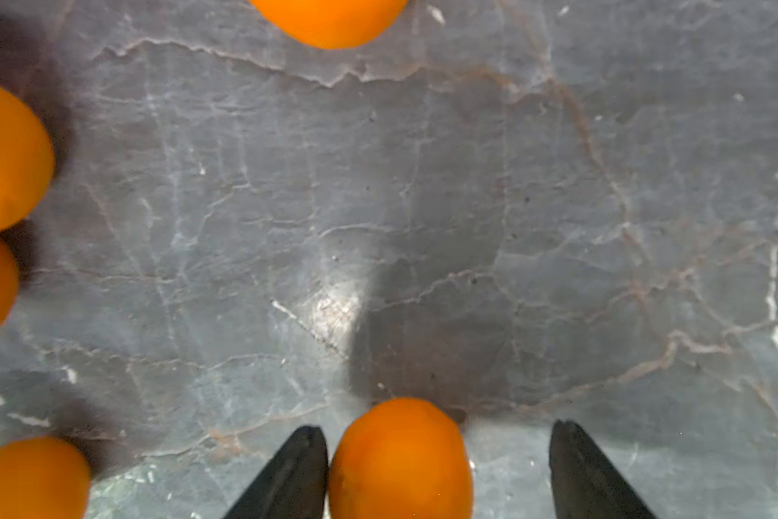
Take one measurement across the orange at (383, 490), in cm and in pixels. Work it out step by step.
Physical size ≈ 3.1 cm
Edge pixels: (329, 499), (471, 478)
Apparent size = √((471 - 329)² + (499 - 478)²) = 144 px
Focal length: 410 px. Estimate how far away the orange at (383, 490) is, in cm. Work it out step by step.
Distance = focal length · physical size / apparent size = 410 · 3.1 / 144 = 8.8 cm
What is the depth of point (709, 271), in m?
0.092
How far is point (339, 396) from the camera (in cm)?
11.0
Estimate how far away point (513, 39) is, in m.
0.085
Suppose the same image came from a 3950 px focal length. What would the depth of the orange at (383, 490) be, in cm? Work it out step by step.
Distance = focal length · physical size / apparent size = 3950 · 3.1 / 144 = 85.0 cm
